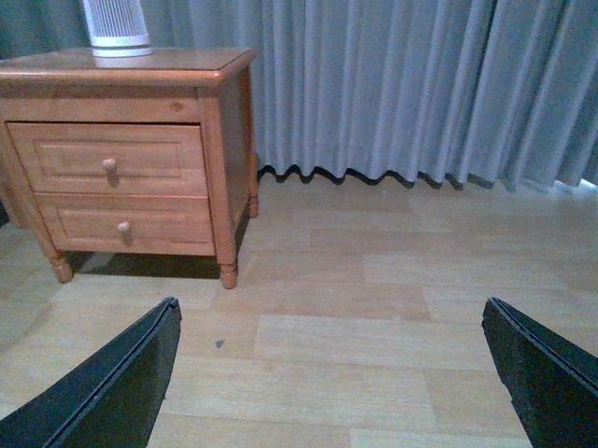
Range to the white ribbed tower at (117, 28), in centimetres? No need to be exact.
76 centimetres
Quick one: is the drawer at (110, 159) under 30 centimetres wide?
yes
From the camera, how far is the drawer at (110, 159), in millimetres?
735 millimetres
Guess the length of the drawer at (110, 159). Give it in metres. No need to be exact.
0.36 metres
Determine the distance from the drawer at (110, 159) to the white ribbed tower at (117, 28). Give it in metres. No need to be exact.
0.27 metres
